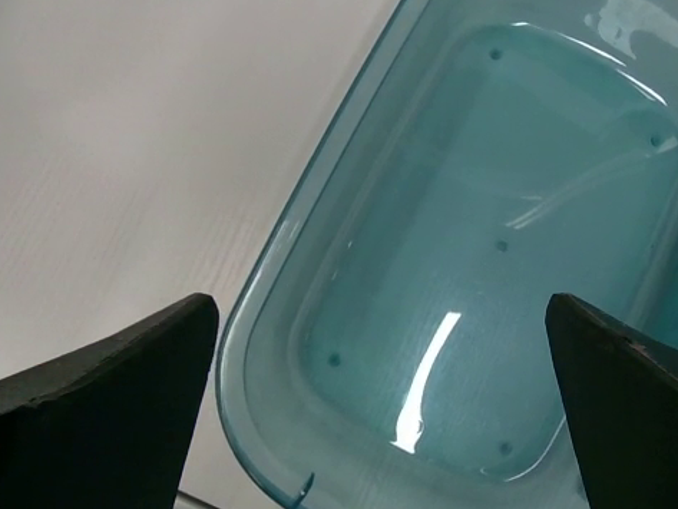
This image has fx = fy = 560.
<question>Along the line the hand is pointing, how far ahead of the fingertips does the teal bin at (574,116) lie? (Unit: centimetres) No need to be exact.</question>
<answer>23 centimetres.</answer>
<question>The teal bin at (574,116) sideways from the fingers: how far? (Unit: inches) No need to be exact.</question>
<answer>Right by 5 inches.</answer>
